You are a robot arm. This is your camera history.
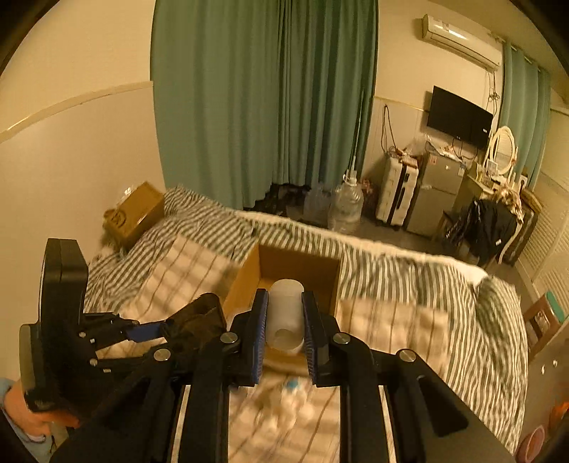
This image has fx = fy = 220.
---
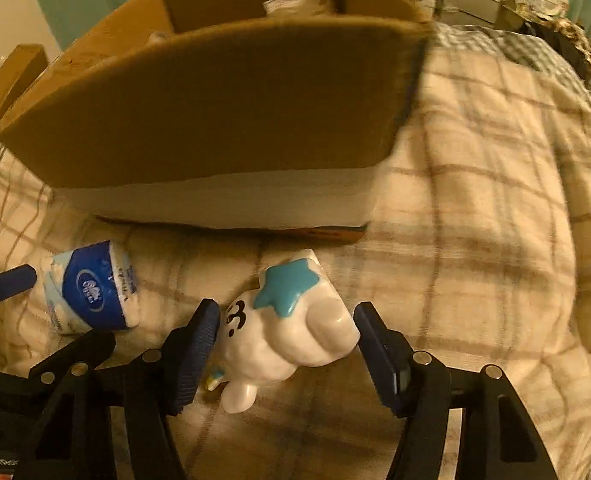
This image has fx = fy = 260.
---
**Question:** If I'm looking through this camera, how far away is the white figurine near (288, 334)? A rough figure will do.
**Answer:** 0.09 metres

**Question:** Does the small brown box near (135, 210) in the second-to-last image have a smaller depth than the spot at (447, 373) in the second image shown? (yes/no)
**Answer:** No

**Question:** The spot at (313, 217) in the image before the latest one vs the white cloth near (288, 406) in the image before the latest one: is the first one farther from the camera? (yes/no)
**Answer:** Yes

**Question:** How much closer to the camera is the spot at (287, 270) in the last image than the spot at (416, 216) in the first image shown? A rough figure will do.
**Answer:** 1.67 metres

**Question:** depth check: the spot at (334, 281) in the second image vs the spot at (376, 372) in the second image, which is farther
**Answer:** The spot at (334, 281) in the second image

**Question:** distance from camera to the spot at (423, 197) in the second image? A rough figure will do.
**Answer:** 0.14 metres

